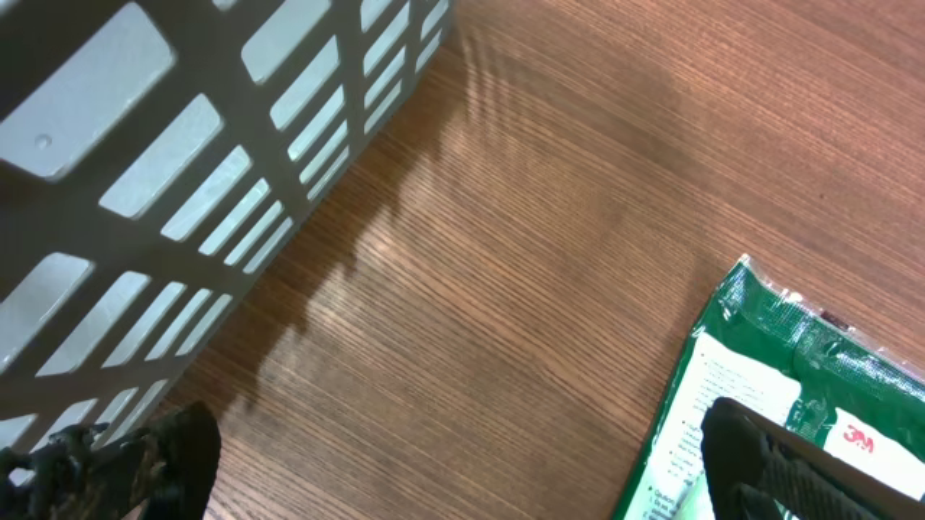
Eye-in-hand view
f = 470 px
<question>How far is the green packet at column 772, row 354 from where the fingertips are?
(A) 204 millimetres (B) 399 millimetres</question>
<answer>A</answer>
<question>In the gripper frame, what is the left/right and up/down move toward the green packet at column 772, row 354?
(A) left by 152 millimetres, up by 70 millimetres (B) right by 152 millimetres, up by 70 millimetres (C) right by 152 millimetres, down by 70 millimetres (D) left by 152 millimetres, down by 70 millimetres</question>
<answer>C</answer>
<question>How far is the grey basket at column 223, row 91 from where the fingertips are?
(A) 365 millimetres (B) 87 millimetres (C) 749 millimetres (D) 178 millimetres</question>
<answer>B</answer>
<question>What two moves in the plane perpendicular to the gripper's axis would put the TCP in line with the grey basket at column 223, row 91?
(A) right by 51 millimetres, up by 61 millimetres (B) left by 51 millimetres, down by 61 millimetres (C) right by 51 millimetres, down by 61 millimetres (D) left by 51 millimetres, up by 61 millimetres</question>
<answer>D</answer>
